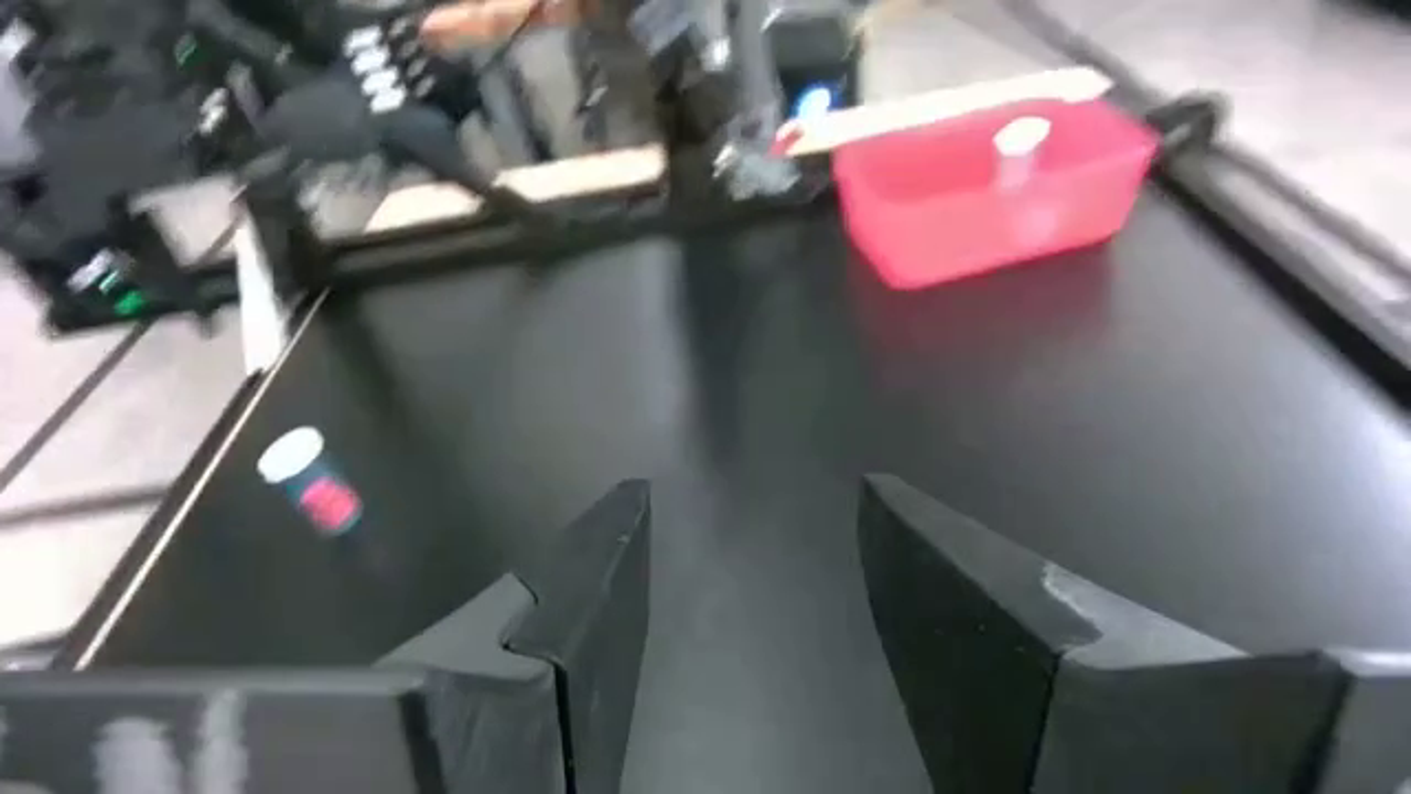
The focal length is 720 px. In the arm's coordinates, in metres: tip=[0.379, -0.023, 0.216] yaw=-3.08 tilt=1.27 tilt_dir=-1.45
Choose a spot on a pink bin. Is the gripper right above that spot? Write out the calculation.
Pink bin: pixel (953, 217)
Going straight down, the gripper lands: below the picture
Error right in the picture ≈ 0.130 m
Error up in the picture ≈ 0.362 m
Picture right, in the arm's axes = (cos(yaw), sin(yaw)) = (cos(-3.08), sin(-3.08)) = (-0.998, -0.062)
Picture up, in the arm's axes = (-sin(yaw), cos(yaw)) = (0.062, -0.998)
Move = error right · picture right + error up · picture up = 0.130 · (-0.998, -0.062) + 0.362 · (0.062, -0.998) = (-0.107, -0.369) m
Target = tip + move = (0.379, -0.023) + (-0.107, -0.369) = (0.272, -0.392) m
Length of the move = √((-0.107)² + (-0.369)²) = 0.384 m
Lined up (within 0.02 m)? 0.384 ≥ 0.02, so no
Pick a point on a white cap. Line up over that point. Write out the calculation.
White cap: pixel (296, 448)
Going straight down, the gripper lands: below the picture
Error right in the picture ≈ -0.264 m
Error up in the picture ≈ 0.218 m
Picture right, in the arm's axes = (cos(yaw), sin(yaw)) = (cos(-3.08), sin(-3.08)) = (-0.998, -0.062)
Picture up, in the arm's axes = (-sin(yaw), cos(yaw)) = (0.062, -0.998)
Move = error right · picture right + error up · picture up = -0.264 · (-0.998, -0.062) + 0.218 · (0.062, -0.998) = (0.277, -0.201) m
Target = tip + move = (0.379, -0.023) + (0.277, -0.201) = (0.656, -0.224) m
Length of the move = √(0.277² + (-0.201)²) = 0.342 m
Lined up before the move (within 0.02 m)? 0.342 ≥ 0.02, so no
